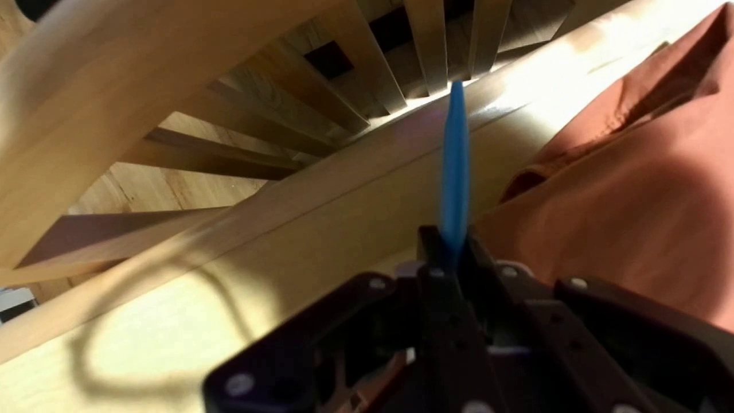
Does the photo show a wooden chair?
Yes
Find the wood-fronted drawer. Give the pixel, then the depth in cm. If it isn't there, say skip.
skip
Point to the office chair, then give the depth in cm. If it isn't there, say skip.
skip
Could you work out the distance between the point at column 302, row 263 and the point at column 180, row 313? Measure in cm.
9.3
